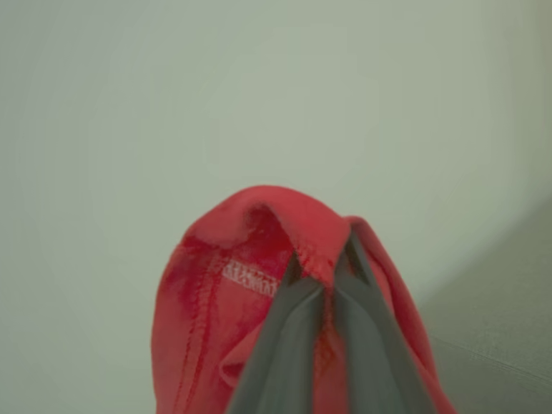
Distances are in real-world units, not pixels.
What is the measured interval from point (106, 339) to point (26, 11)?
40.5 centimetres

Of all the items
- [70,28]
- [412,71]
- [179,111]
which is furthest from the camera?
[412,71]

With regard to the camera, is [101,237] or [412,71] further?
[412,71]

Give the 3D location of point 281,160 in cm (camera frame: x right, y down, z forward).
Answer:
(1.0, -7.7, 58.1)

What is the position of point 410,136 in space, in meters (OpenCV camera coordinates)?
(0.283, -0.149, 0.699)

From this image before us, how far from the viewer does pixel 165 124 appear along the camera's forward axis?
1.628ft

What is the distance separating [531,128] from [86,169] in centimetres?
105.3

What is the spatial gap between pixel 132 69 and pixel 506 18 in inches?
35.09

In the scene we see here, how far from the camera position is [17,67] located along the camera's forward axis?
0.41 meters

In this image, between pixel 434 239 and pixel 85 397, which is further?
pixel 434 239

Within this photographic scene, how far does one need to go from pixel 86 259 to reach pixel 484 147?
84.7cm

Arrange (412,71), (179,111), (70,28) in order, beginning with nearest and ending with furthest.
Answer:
(70,28), (179,111), (412,71)

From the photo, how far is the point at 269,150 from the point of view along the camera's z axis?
0.57m

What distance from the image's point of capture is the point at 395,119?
675 millimetres

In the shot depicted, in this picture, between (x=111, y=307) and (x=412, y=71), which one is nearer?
(x=111, y=307)

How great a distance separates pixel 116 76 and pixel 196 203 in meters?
0.19

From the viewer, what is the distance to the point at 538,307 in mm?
506

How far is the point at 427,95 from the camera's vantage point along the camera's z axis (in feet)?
2.31

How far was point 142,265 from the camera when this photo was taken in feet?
1.66

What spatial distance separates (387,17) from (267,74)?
28.8cm

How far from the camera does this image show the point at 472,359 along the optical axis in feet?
1.63

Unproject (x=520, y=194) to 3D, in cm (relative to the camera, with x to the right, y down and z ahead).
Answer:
(68.0, -3.2, 87.5)

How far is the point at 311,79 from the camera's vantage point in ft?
1.91
